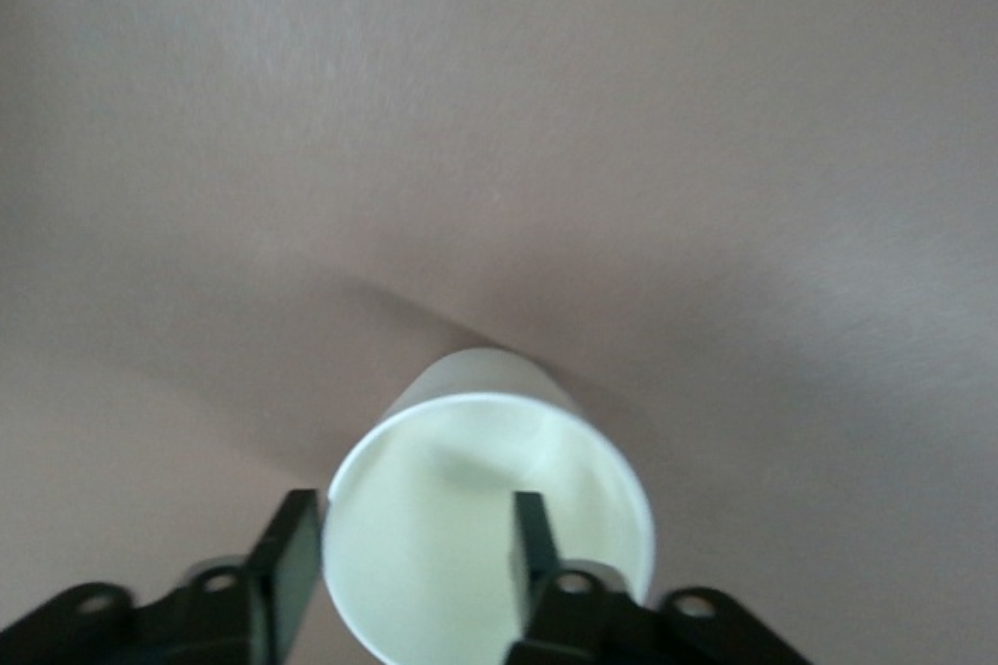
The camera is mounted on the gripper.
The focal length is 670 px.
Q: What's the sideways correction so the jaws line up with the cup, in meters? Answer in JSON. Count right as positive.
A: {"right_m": 0.019}
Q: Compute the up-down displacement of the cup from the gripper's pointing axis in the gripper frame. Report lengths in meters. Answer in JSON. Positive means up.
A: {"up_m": 0.010}
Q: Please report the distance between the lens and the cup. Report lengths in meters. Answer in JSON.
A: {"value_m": 0.236}
